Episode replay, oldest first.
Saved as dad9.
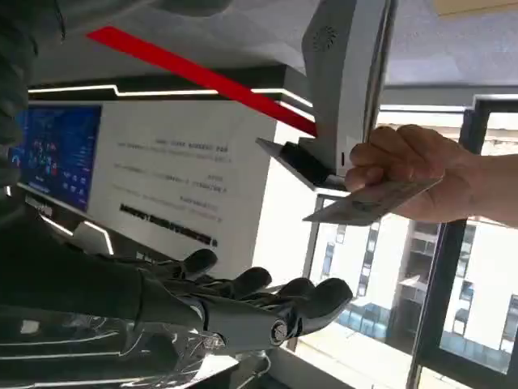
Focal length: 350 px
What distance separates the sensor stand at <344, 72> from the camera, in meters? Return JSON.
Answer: {"value_m": 1.17}
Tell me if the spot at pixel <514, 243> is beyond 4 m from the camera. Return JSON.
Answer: {"value": false}
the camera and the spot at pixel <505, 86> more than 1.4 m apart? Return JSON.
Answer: {"value": true}
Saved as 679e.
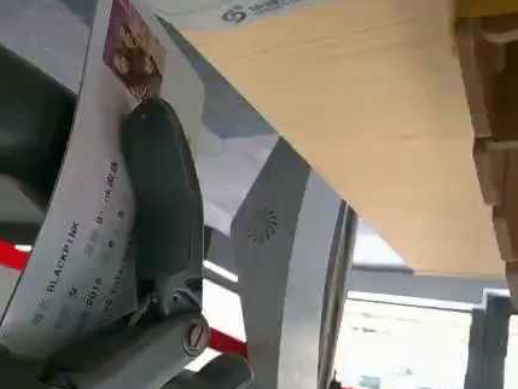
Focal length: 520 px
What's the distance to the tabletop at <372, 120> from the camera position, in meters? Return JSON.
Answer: {"value_m": 0.31}
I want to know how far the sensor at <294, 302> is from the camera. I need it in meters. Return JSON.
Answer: {"value_m": 1.25}
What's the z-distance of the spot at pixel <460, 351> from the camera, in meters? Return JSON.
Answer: {"value_m": 3.30}
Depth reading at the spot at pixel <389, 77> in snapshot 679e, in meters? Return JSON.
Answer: {"value_m": 0.27}
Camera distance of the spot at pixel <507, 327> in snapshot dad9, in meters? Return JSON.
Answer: {"value_m": 2.83}
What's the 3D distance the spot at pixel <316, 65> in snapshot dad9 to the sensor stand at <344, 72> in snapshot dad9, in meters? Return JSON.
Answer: {"value_m": 0.11}
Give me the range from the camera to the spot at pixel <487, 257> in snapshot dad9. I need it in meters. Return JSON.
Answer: {"value_m": 2.94}
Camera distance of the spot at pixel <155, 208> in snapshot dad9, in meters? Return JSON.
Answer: {"value_m": 3.96}
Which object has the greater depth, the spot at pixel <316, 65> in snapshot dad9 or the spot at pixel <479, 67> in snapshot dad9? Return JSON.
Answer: {"value": "spot at pixel <479, 67> in snapshot dad9"}
